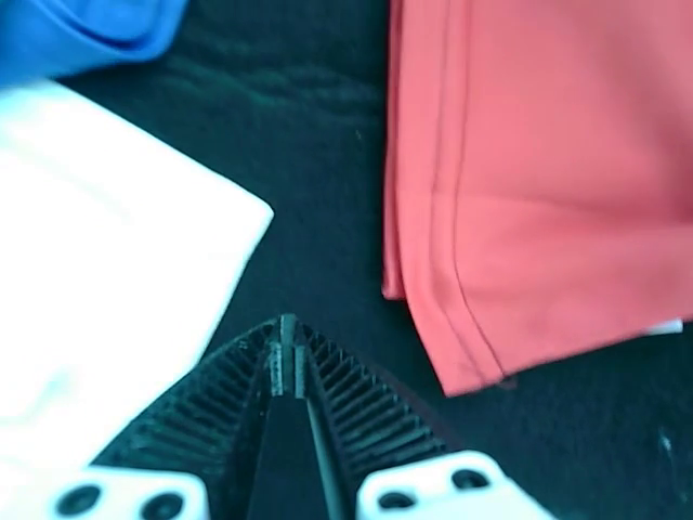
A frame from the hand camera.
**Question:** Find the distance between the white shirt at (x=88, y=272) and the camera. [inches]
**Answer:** 5.9 in

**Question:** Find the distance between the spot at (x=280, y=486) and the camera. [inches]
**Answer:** 6.2 in

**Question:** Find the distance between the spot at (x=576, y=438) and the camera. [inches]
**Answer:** 6.5 in

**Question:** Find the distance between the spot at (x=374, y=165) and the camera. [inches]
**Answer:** 5.7 in

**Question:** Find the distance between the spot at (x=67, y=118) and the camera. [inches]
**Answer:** 5.5 in

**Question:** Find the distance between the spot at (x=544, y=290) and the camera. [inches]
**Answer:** 5.9 in

